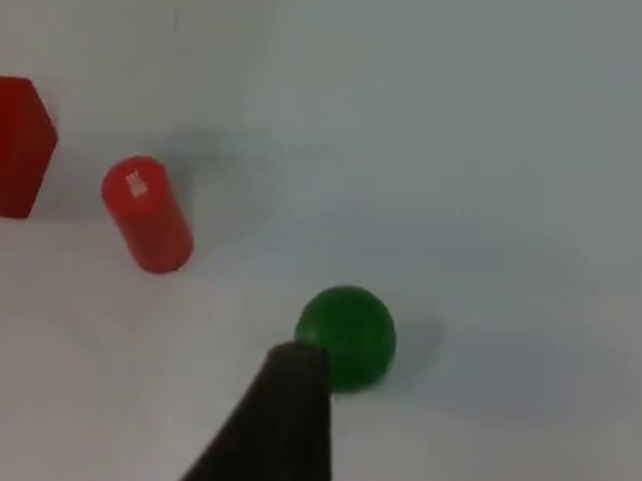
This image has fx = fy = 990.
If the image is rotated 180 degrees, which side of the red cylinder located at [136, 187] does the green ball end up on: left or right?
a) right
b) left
b
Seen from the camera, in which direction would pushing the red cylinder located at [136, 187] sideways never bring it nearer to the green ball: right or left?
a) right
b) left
b
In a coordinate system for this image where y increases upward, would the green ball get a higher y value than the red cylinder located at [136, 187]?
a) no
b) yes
a
